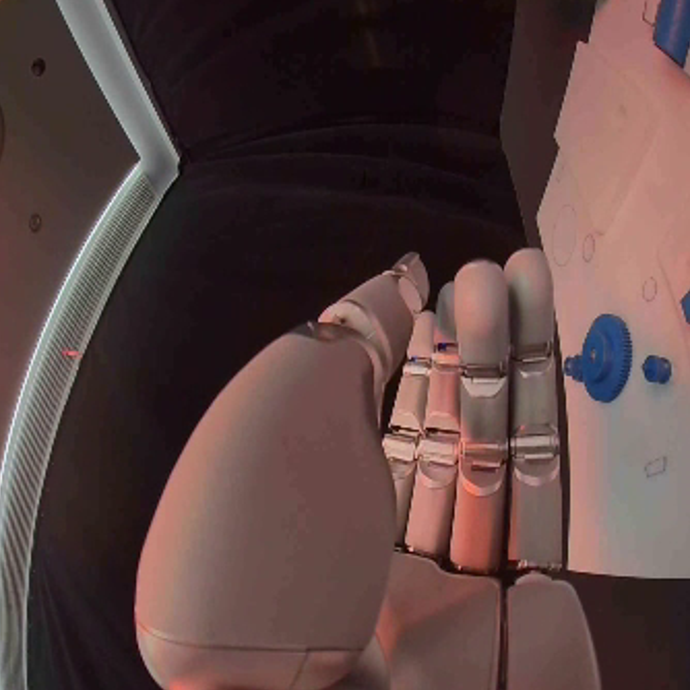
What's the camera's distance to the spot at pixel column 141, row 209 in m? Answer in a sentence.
It's about 1.313 m away.

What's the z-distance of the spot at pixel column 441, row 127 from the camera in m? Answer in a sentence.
The camera is 0.898 m from the spot at pixel column 441, row 127.

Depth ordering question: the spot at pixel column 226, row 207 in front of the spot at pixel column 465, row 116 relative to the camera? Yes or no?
No.

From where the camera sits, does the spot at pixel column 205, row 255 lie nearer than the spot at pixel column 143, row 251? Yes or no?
Yes.

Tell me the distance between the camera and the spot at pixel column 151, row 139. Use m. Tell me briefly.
Estimated at 1.317 m.

